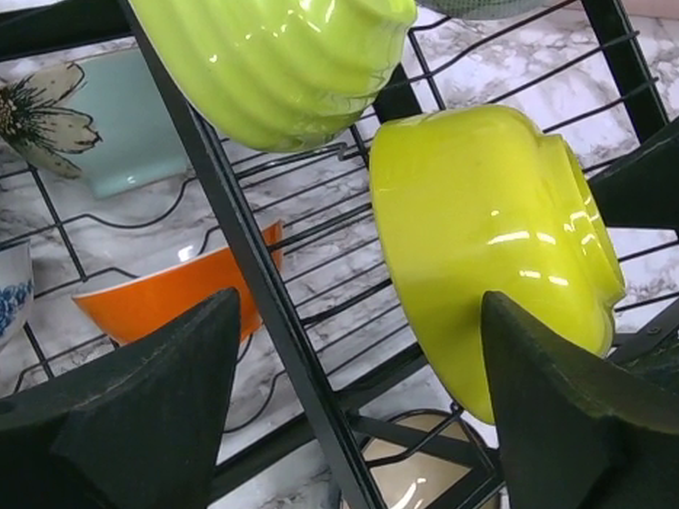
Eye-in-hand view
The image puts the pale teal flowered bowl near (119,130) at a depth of twenty-nine centimetres.
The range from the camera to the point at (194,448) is twelve centimetres.
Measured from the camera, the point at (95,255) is thirty-seven centimetres away.
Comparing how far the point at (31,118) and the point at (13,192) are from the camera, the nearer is the point at (31,118).
